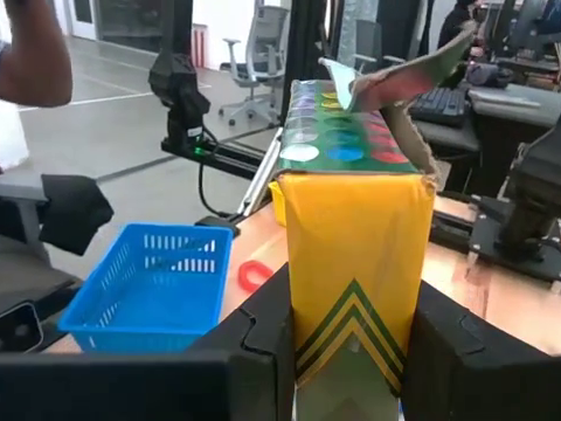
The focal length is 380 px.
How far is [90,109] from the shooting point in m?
3.721

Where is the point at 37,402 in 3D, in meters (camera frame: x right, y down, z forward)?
(-0.023, 0.018, 0.037)

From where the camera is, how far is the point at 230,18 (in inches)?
171.05

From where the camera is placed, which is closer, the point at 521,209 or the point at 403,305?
the point at 403,305

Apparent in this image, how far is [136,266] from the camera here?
41.6 centimetres

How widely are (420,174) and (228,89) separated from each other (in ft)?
15.175

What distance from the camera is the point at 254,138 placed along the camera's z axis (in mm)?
3499

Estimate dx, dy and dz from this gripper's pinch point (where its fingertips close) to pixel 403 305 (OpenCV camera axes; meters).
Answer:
(0.005, 0.000, -0.035)

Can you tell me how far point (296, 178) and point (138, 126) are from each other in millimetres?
3657

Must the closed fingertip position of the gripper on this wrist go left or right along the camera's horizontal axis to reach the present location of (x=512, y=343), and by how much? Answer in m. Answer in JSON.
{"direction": "right", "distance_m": 0.018}

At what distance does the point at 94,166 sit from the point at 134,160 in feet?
0.892

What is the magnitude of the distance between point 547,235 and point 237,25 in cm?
448.1

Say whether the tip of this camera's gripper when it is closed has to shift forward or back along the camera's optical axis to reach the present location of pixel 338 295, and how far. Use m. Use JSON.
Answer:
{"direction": "back", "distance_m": 0.035}

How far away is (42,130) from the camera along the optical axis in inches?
123.65

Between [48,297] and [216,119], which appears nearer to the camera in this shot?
[48,297]

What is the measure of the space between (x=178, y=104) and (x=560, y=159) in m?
0.598

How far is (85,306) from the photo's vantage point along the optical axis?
318 mm

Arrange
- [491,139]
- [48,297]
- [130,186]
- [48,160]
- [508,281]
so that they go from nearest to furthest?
[48,297] → [508,281] → [491,139] → [130,186] → [48,160]

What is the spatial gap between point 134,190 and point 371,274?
8.214 ft

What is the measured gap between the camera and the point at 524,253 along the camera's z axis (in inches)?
19.06

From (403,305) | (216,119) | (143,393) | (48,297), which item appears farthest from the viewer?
(216,119)

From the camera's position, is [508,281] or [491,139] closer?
[508,281]

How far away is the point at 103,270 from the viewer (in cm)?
34.9

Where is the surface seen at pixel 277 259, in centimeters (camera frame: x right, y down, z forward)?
(-0.2, 6.0, 47.3)

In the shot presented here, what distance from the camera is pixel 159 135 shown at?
331.4 centimetres

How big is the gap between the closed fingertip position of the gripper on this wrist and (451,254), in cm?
46.4

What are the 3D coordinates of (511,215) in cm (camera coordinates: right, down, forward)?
(31.3, 0.7, 48.6)
